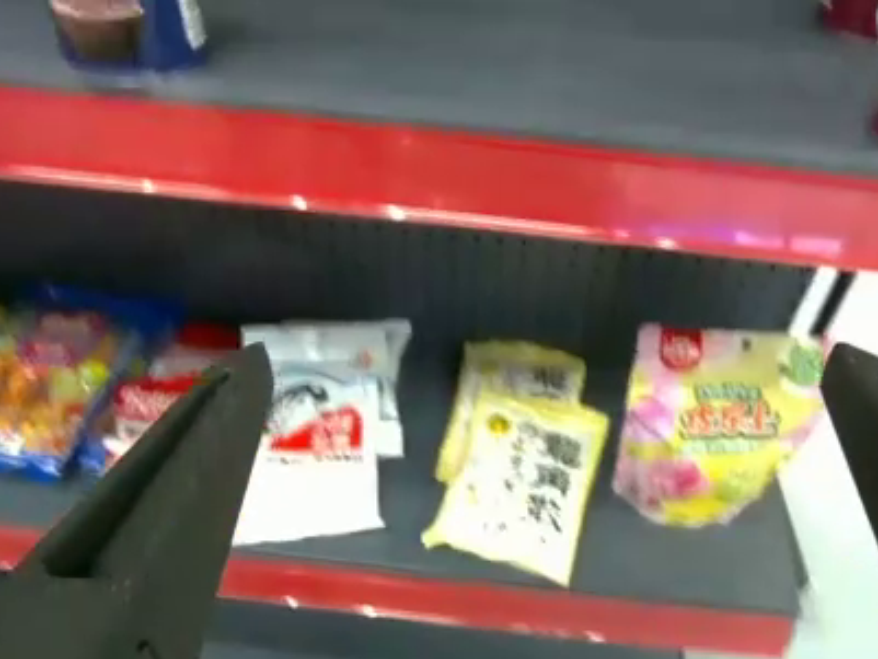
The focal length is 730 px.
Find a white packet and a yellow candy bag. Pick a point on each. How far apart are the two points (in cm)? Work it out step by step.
White packet: pixel (312, 484), depth ≈ 66.6 cm
Yellow candy bag: pixel (513, 511), depth ≈ 66.3 cm
Offset in the image plane ≈ 18.6 cm
Depth offset = 66.6 - 66.3 = 0.3 cm
Total distance = sqrt(offset in the image plane^2 + depth offset^2) = sqrt(18.6^2 + 0.3^2) = 18.6 cm
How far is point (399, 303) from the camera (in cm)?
81.1
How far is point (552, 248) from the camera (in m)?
0.751
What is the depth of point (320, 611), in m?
1.035
